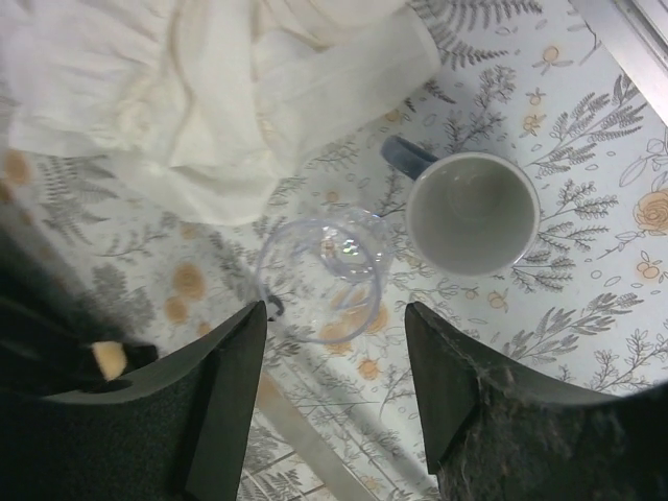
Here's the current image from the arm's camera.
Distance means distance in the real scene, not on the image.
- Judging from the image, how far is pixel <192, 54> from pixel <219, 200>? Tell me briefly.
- About 119 mm, straight-line.
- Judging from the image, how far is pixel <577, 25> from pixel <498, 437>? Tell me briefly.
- About 278 mm, straight-line.
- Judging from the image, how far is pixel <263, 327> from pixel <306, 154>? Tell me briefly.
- About 158 mm, straight-line.
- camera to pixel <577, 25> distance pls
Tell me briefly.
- Around 248 mm.
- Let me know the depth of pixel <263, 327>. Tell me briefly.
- 152 mm or so.
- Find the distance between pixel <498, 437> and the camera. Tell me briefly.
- Depth: 65 mm.
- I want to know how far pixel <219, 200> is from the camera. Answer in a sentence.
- I'd estimate 346 mm.
